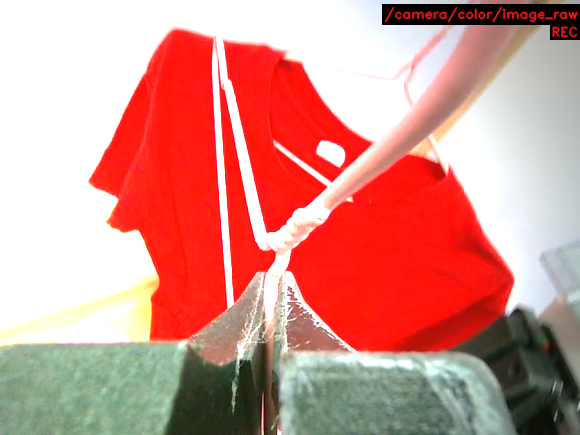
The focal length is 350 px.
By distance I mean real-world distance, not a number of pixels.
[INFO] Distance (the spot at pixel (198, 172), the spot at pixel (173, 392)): 0.386 metres
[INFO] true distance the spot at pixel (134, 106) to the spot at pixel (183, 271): 0.231 metres
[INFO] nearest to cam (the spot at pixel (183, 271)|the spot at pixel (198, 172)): the spot at pixel (198, 172)
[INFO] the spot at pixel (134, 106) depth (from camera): 0.389 metres
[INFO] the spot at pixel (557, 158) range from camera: 0.599 metres
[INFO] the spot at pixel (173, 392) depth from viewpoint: 0.035 metres
